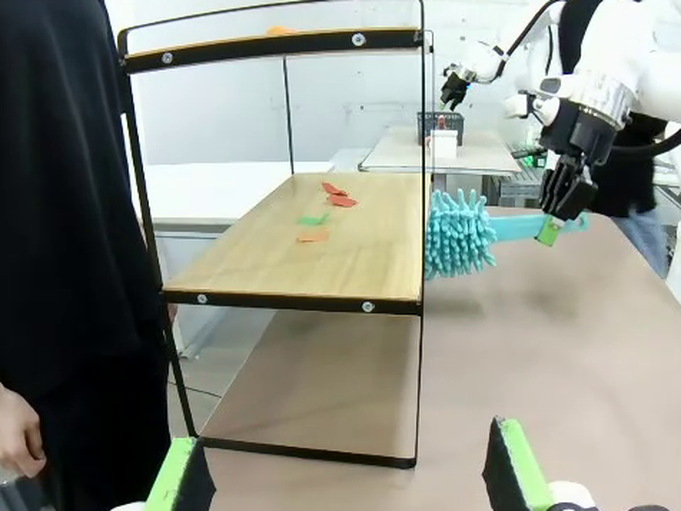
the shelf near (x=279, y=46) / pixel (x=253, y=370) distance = 36.7cm.
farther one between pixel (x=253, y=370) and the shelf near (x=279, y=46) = Pixel (x=253, y=370).
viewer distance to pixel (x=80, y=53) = 56.1cm.
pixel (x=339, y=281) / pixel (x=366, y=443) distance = 16.3cm.
